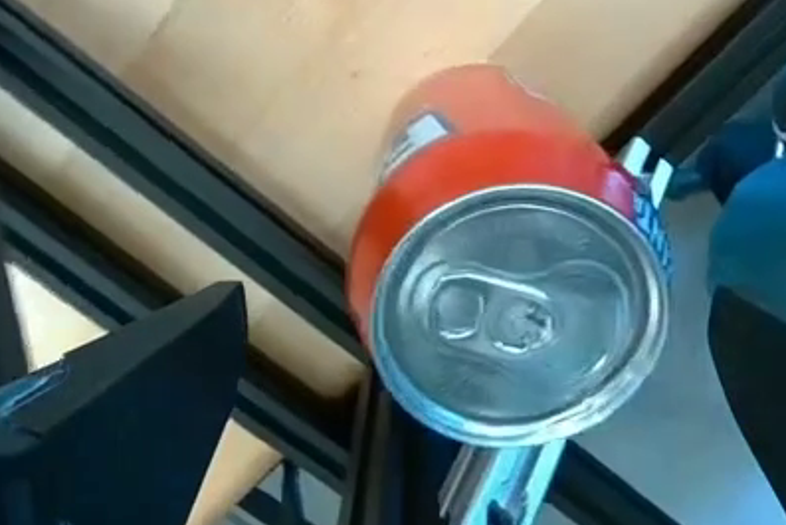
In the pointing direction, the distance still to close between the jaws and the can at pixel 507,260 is 0.005 meters.
